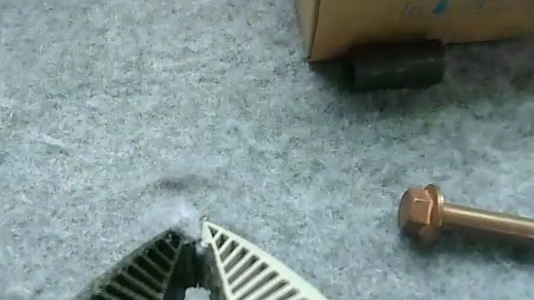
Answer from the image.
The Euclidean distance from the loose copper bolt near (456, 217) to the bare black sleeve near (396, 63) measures 6 cm.
